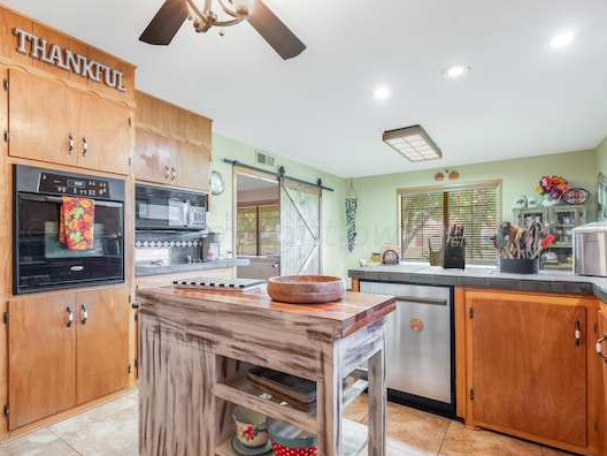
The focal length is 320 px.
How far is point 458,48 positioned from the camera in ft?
7.01

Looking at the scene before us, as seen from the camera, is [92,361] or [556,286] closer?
[556,286]

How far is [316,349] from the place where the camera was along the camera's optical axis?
3.12 ft

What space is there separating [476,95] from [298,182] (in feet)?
9.75

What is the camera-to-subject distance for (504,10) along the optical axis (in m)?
1.78

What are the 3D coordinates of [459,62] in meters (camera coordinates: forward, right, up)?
(2.30, 1.13, 1.19)

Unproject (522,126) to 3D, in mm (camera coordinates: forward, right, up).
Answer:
(3539, 2471, 1143)

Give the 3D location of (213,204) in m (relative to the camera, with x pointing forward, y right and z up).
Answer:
(3.82, -1.05, 0.27)

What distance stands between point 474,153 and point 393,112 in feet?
7.23

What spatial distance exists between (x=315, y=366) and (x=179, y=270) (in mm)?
2232

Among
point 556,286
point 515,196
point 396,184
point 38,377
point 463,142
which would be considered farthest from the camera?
point 396,184

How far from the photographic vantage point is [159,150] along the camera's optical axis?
308 centimetres

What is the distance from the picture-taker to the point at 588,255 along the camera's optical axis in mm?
1844

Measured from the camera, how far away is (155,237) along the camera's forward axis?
3330 millimetres

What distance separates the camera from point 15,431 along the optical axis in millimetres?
1947

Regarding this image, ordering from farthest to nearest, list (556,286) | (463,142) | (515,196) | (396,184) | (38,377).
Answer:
(396,184) → (515,196) → (463,142) → (38,377) → (556,286)

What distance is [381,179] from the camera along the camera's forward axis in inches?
245

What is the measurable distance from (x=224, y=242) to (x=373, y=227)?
3.29 m

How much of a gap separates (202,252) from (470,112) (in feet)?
10.5

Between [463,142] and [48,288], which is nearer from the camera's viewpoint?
[48,288]

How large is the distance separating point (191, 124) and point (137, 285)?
1.69 meters

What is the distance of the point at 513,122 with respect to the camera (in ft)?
11.3

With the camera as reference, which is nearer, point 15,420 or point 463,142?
point 15,420
